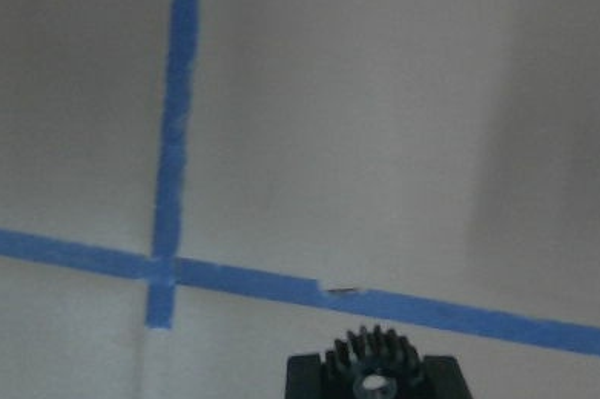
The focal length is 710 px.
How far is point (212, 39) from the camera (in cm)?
23.6
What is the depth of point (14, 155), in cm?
25.2
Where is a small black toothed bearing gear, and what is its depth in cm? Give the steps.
Pixel: (372, 370)
Edge pixels: (324, 391), (424, 379)
Size in the image = √((424 - 324)² + (391 - 379)²) = 101 px
Actual size ≈ 2.0 cm
Depth = focal length · actual size / size in the image = 710 · 2.0 / 101 = 14.1 cm
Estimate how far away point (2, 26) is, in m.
0.245
